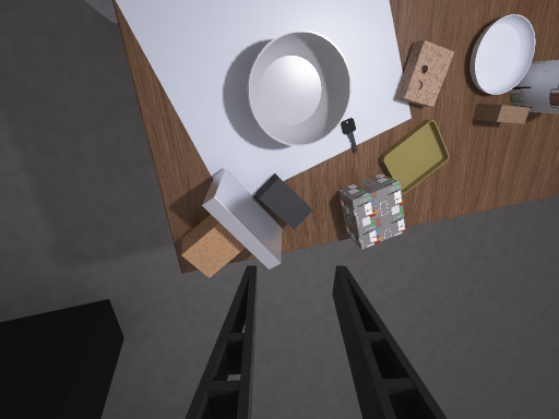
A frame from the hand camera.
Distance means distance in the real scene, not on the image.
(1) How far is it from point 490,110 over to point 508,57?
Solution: approximately 9 cm
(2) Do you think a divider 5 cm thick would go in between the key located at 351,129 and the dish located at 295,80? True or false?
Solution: false
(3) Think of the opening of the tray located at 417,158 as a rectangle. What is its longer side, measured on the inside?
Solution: approximately 10 cm
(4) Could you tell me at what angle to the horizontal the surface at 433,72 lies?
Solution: approximately 0 deg
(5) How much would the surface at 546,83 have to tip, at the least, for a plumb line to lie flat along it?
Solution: approximately 0 deg
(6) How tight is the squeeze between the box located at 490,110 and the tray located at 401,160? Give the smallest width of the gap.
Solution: approximately 7 cm
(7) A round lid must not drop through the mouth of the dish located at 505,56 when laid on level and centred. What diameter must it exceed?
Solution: approximately 11 cm
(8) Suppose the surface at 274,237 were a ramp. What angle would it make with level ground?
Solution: approximately 70 deg
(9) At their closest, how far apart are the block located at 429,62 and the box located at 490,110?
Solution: approximately 10 cm
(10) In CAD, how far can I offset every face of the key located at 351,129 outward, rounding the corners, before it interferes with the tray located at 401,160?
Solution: approximately 4 cm
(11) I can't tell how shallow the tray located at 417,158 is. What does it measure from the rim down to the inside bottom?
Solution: approximately 1 cm
